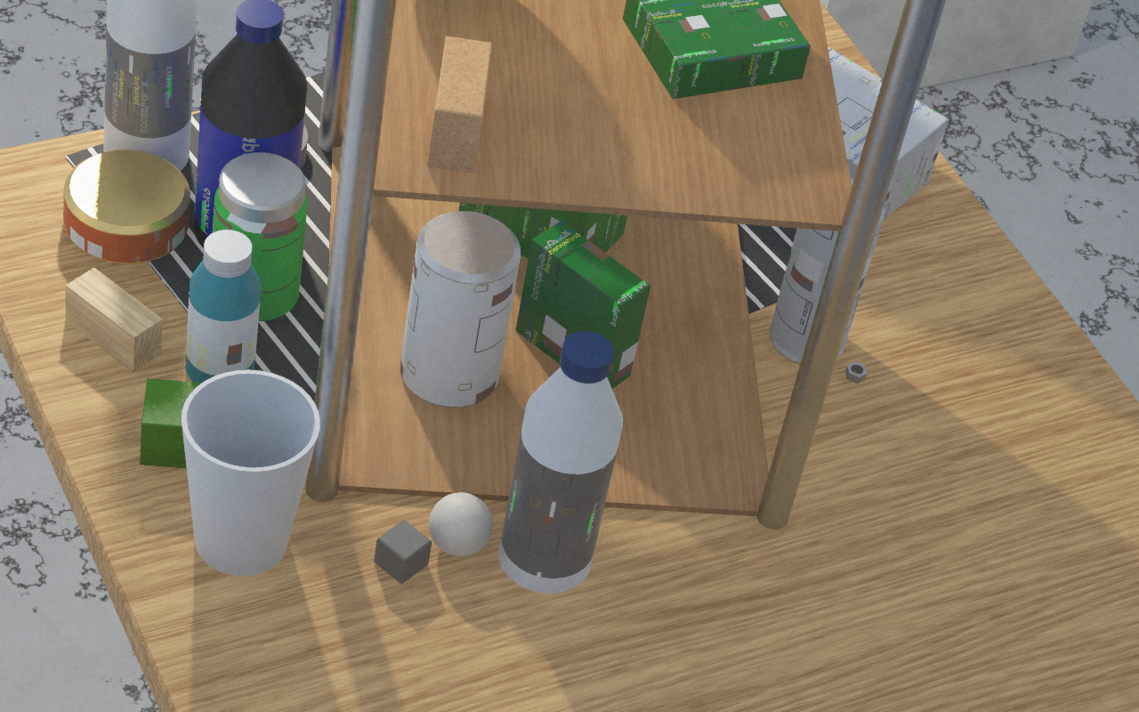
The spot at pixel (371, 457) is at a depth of 171 cm.
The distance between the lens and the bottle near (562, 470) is 158 cm.
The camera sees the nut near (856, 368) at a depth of 183 cm.
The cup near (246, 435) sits 163 cm from the camera.
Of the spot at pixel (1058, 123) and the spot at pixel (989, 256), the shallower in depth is the spot at pixel (989, 256).
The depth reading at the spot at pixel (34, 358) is 174 cm.
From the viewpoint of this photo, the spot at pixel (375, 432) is 172 cm away.
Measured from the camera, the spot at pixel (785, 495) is 170 cm away.
